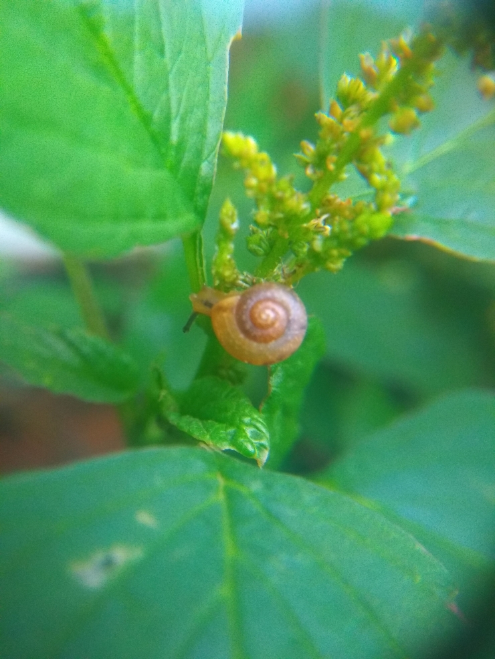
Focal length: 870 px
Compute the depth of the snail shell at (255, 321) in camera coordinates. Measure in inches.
3.6 in
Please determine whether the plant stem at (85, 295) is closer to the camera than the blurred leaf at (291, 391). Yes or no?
no
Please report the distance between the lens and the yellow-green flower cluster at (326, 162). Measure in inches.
3.4 in
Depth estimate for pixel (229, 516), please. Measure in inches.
3.1 in
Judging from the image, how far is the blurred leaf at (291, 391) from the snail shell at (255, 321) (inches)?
0.4 in
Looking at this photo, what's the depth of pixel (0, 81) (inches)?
3.0 in
